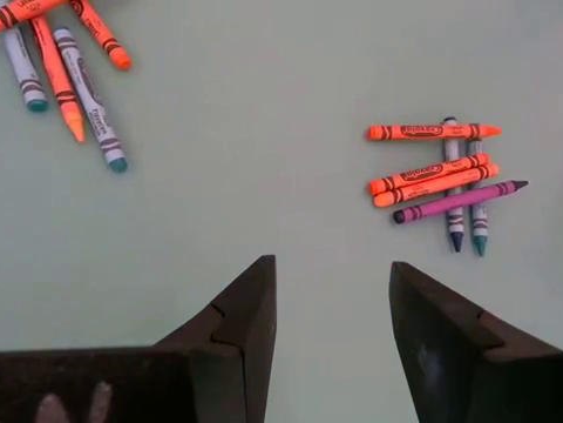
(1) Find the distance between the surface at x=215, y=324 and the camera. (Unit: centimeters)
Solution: 6.7
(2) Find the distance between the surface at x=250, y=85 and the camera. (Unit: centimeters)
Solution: 23.2
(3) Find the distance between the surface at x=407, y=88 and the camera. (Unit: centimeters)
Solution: 26.0
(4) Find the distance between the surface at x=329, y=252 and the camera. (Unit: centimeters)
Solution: 21.9
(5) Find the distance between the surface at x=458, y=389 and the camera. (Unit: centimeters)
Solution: 6.8
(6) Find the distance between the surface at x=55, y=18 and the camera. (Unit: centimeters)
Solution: 21.4
